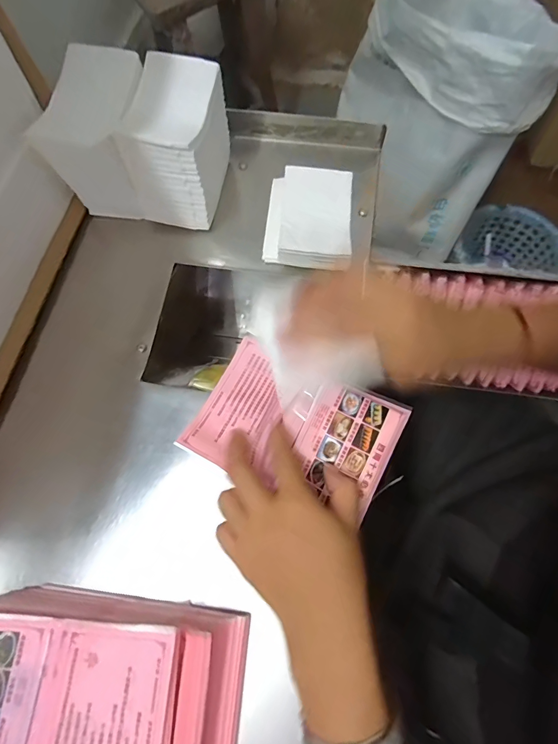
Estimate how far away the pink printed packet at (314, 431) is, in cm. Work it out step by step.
Opposite edges: (212, 391), (385, 468)
Real size ≈ 15.9 cm
Size in pixels = √((385 − 212)² + (468 − 391)²) = 189 px
Focal length ≈ 370 px
Depth = focal length × real size ÷ size in pixels = 370 × 15.9 ÷ 189 = 31.1 cm
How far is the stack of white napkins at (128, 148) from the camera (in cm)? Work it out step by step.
Opposite edges: (26, 136), (230, 137)
Real size ≈ 19.0 cm
Size in pixels = √((230 − 26)² + (137 − 136)²) = 204 px
Depth = focal length × real size ÷ size in pixels = 370 × 19.0 ÷ 204 = 34.5 cm
